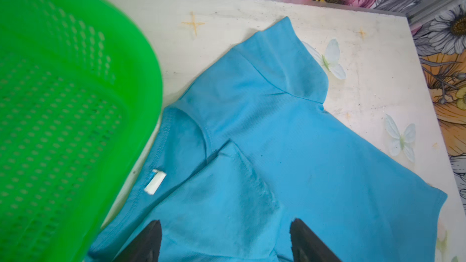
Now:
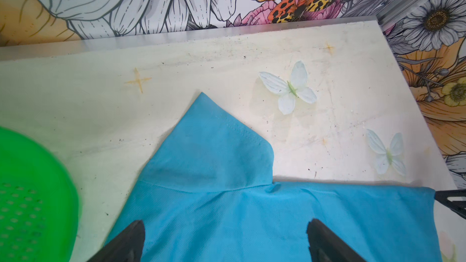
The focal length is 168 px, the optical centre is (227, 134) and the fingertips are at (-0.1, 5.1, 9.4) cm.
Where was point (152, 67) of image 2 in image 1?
[206, 14]
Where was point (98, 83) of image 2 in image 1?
[159, 17]
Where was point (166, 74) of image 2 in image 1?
[217, 23]
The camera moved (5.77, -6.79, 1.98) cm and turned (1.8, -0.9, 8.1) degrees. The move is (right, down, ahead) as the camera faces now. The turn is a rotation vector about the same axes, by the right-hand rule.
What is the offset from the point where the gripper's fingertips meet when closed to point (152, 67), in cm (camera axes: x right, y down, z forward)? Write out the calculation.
Match in image 1: (206, 14)
Lens distortion: small
Without the rotation = (206, 14) rotated by (-1.8, 0.9, -8.1) degrees = (193, 26)
Shift in x = 193 - 152 = 41 px
Pixels from centre = 193 - 227 = -34 px
Depth = (focal length * move right - pixels from centre * move ahead) / shift = (168 * 5.77 - (-34) * 1.98) / 41 = (969.36 - (-67.32)) / 41 = 1036.68 / 41 = 25.3 cm
Right of the camera ≈ -11.2 cm
Down from the camera ≈ -9.5 cm
From the fingertips = (right, down, depth) - fingertips = (-11.2, -9.5, 25.3) - (-0.1, 5.1, 9.4) = (-11.1, -14.6, 15.9) cm
Would the fingertips close on that exact spot? no
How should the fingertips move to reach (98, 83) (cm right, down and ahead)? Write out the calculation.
Match in image 1: (159, 17)
Lens distortion: small
Without the rotation = (159, 17) rotated by (-1.8, 0.9, -8.1) degrees = (148, 36)
Shift in x = 148 - 98 = 50 px
Pixels from centre = 148 - 227 = -79 px
Depth = (focal length * move right - pixels from centre * move ahead) / shift = (168 * 5.77 - (-79) * 1.98) / 50 = (969.36 - (-156.42)) / 50 = 1125.78 / 50 = 22.5 cm
Right of the camera ≈ -17.3 cm
Down from the camera ≈ -6.4 cm
From the fingertips = (right, down, depth) - fingertips = (-17.3, -6.4, 22.5) - (-0.1, 5.1, 9.4) = (-17.2, -11.5, 13.1) cm
Would the fingertips close on that exact spot? no
